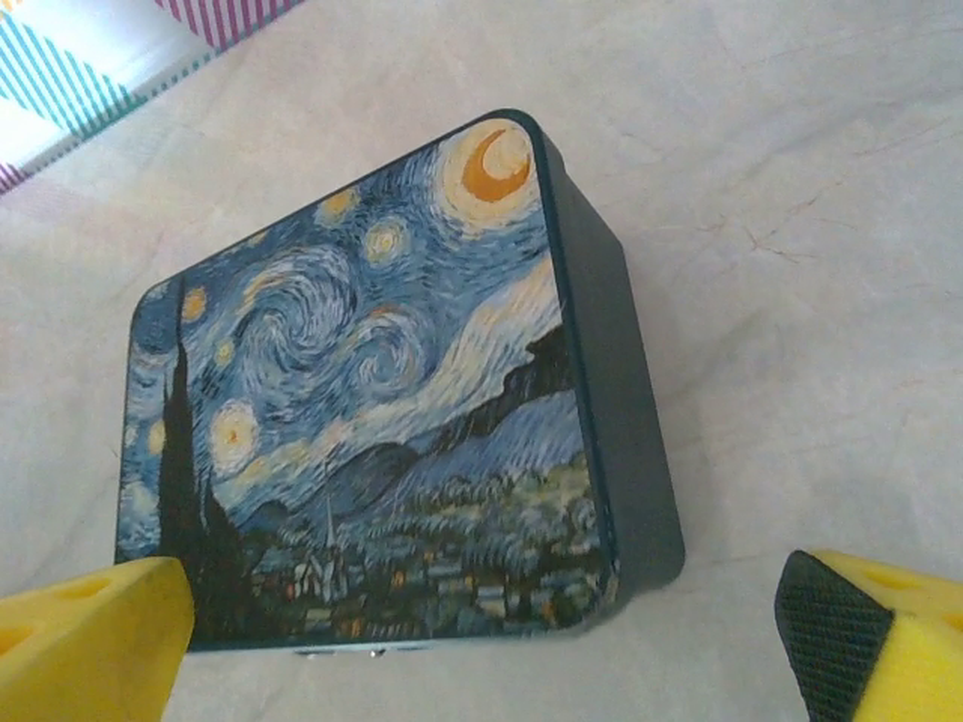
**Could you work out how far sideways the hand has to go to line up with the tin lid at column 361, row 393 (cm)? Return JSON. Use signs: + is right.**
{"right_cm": -3.2}

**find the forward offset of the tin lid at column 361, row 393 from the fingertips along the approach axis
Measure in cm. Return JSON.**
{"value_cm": 7.1}

